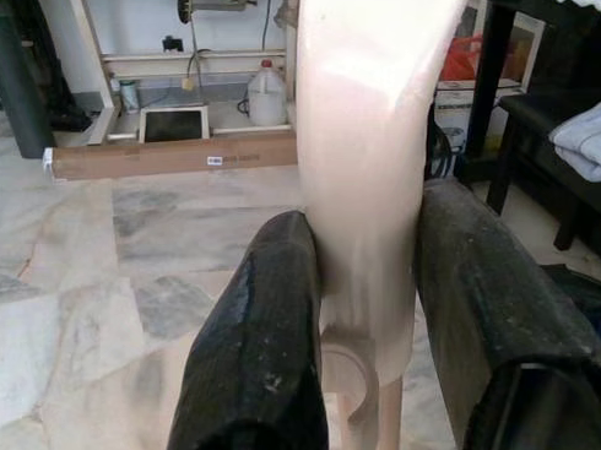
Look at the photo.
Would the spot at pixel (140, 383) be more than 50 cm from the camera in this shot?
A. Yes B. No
A
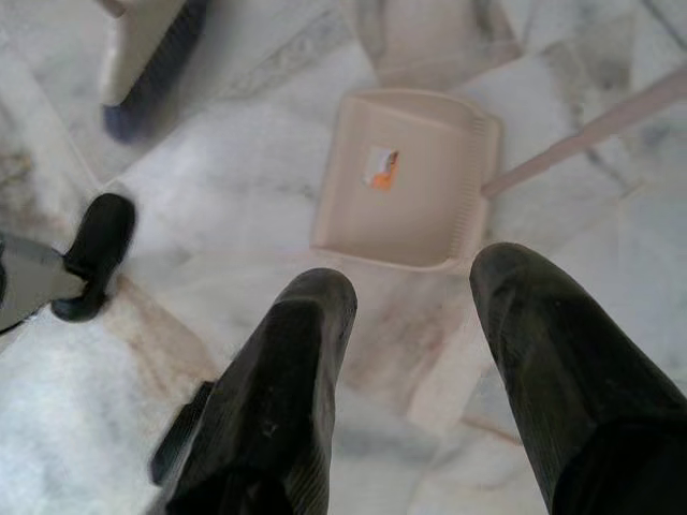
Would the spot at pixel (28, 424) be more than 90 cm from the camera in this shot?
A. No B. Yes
A
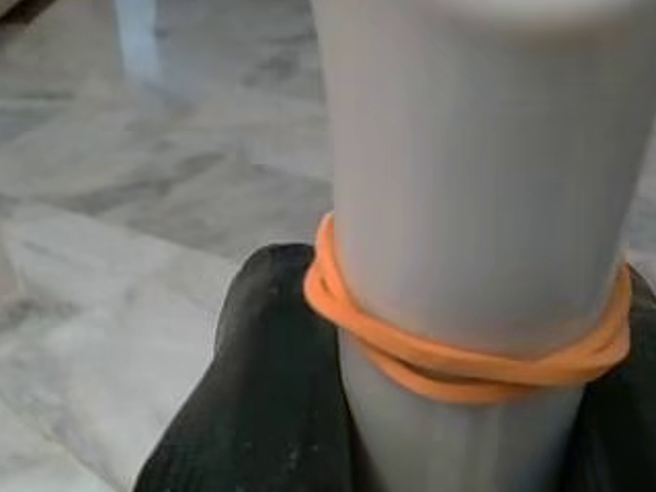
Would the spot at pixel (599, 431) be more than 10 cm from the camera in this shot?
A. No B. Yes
A
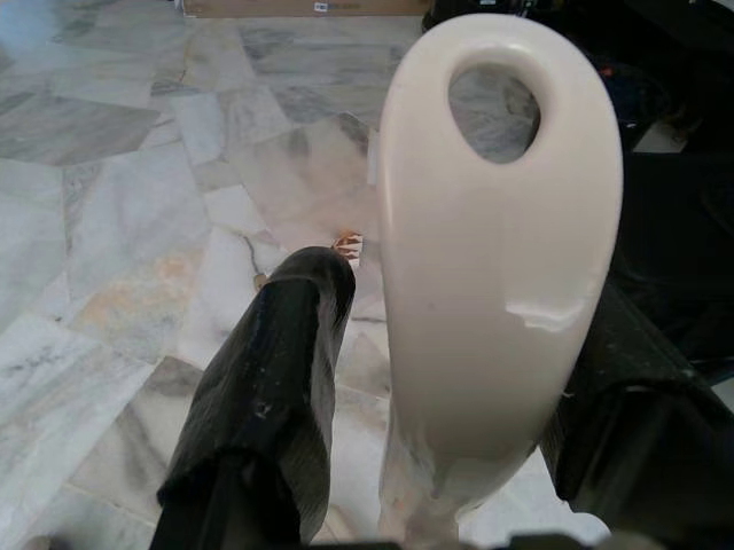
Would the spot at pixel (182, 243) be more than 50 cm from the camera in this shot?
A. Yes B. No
A
